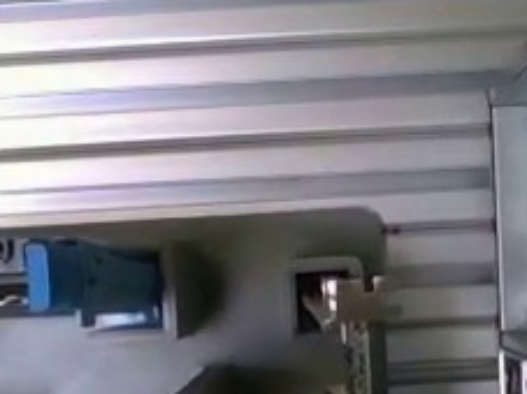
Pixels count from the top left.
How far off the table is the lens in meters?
The camera is at 0.377 m.
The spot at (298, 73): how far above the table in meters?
It's 0.000 m up.
